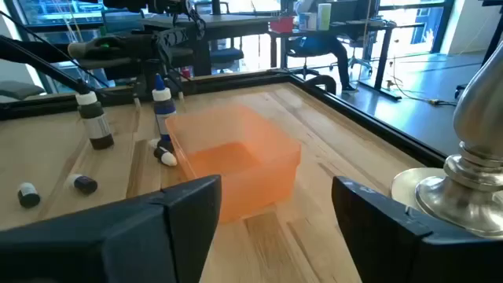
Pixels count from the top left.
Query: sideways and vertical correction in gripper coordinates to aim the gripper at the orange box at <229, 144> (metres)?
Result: Left 0.056 m / down 0.095 m.
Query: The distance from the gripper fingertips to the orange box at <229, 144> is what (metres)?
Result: ~0.314 m.
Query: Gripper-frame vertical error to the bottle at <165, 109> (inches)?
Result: Down 1.5 in.
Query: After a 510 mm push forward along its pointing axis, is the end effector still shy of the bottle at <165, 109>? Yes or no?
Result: No.
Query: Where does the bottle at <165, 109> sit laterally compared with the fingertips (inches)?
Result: Left 6.2 in.
